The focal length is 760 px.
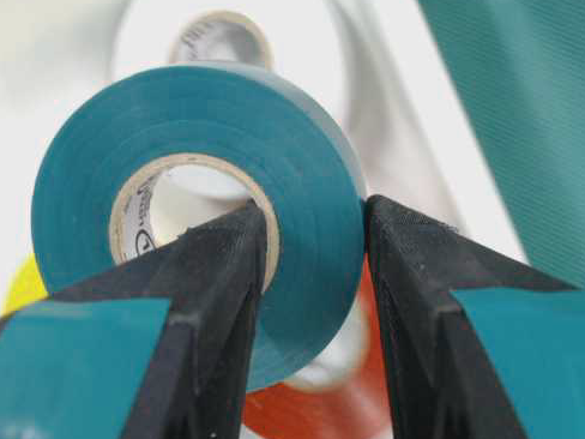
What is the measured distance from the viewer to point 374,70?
22.8 centimetres

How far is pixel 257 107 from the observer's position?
0.144 m

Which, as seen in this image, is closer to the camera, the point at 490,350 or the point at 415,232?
the point at 490,350

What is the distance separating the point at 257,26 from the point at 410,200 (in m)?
0.069

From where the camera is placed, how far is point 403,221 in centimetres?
14.0

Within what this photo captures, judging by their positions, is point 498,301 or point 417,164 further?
point 417,164

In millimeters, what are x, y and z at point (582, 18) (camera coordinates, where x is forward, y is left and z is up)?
(209, -80, 56)

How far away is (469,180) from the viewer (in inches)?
7.23

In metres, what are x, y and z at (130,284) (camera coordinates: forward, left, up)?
(0.108, 0.023, -0.009)

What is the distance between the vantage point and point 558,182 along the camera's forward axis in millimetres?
214

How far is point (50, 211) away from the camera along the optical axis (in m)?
0.155

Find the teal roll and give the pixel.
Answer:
(200,206)

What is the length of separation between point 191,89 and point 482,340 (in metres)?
0.079

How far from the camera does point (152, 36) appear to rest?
0.234 m

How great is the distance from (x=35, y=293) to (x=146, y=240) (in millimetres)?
107

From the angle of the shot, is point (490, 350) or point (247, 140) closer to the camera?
point (490, 350)

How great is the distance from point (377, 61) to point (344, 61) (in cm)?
1.1

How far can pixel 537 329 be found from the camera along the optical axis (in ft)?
0.302
